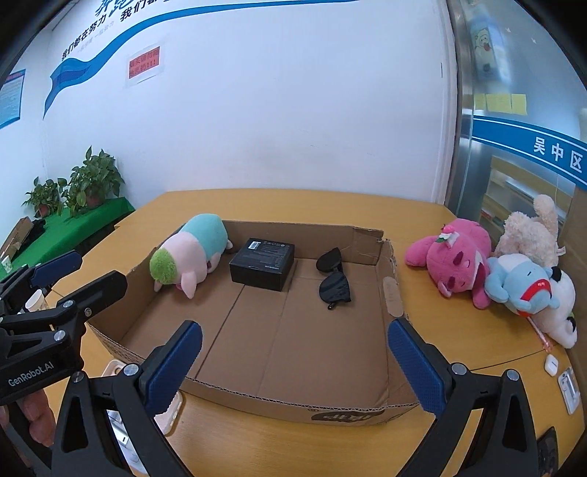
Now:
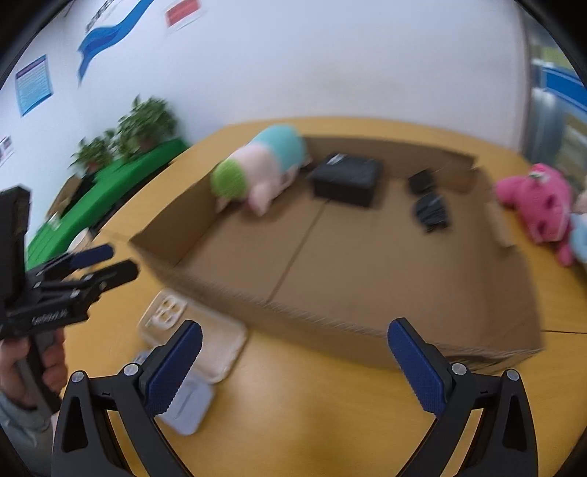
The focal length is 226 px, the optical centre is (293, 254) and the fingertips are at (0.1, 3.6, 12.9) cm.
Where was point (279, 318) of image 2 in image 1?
[206, 387]
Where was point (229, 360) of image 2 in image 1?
[172, 418]
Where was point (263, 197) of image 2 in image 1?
[191, 283]
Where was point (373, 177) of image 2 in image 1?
[284, 262]
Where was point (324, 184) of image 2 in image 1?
[242, 270]
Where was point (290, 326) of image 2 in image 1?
[214, 393]
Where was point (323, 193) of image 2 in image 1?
[240, 280]
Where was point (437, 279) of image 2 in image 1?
[335, 349]
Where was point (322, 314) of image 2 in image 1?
[238, 386]
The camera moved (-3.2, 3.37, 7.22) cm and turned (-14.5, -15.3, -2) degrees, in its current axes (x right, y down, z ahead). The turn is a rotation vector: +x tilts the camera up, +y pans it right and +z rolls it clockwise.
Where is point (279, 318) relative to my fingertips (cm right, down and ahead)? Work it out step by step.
Match in image 1: (206, 387)
Lens distortion: too large to triangulate
Depth by eye ≈ 16.2 cm
Right of the camera = (x - centre x) · depth / focal length = (279 - 293) · 16.2 / 226 = -1.0 cm
Down from the camera = (y - centre y) · depth / focal length = (318 - 254) · 16.2 / 226 = 4.6 cm
From the fingertips = (right, down, depth) - fingertips = (-1.0, 4.6, 16.2) - (0.1, 3.6, 12.9) = (-1.1, 1.0, 3.3) cm
Between the fingers? no
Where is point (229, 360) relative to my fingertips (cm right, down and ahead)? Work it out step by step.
Match in image 1: (172, 418)
Lens distortion: too large to triangulate
Depth by eye ≈ 20.6 cm
Right of the camera ≈ -6.5 cm
Down from the camera ≈ 10.8 cm
From the fingertips = (right, down, depth) - fingertips = (-6.5, 10.8, 20.6) - (0.1, 3.6, 12.9) = (-6.6, 7.2, 7.7) cm
Between the fingers? no
